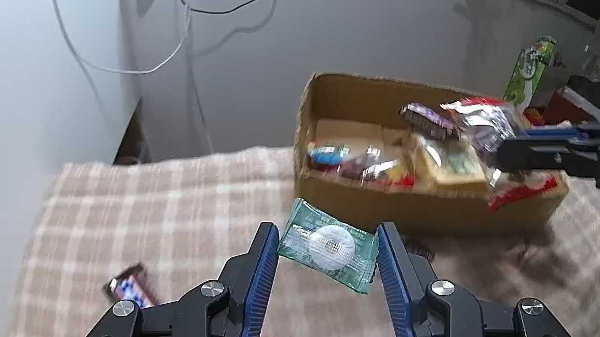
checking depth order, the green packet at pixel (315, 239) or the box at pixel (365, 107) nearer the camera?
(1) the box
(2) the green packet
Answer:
(2)
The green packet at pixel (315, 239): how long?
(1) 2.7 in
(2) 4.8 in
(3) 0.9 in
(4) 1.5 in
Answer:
(4)
